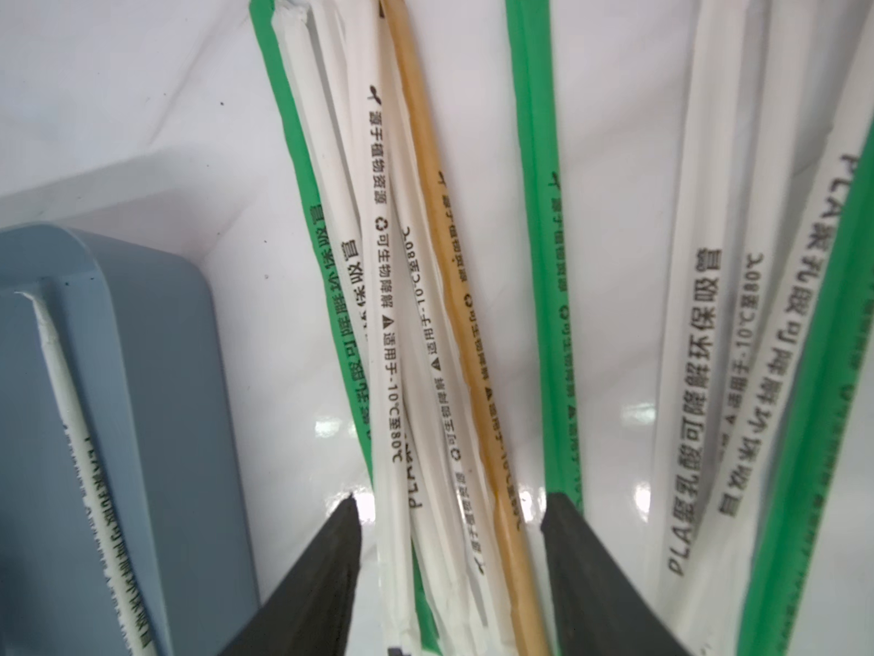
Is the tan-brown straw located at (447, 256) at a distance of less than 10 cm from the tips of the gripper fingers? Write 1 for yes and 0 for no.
1
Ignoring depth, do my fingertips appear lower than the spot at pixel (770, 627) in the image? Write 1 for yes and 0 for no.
0
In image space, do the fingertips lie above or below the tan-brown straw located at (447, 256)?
below
